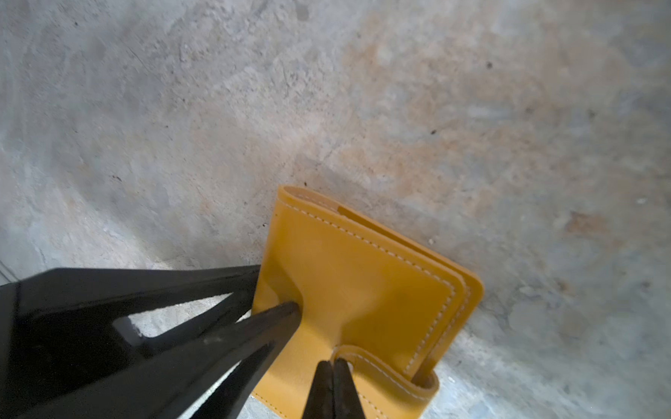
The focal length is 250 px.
Where along the depth axis is the point at (x=112, y=124), counting from the camera in m? Number only. 0.159
Where along the depth axis is the point at (x=463, y=84), counting from the camera in m? Number only. 0.083
Where along the depth axis is the point at (x=540, y=215), counting from the camera in m? Number only. 0.081
Where along the depth axis is the point at (x=576, y=25), counting from the camera in m? Number only. 0.072
Where along the depth axis is the point at (x=463, y=360), counting from the camera in m? Number only. 0.098
Where along the depth axis is the point at (x=436, y=398), counting from the camera in m? Number only. 0.106
Estimate the distance from the camera to the point at (x=460, y=219). Answer in m. Number only. 0.090
Based on this photo, what's the distance between the point at (x=540, y=215) and the point at (x=463, y=360) in m? Number only. 0.058
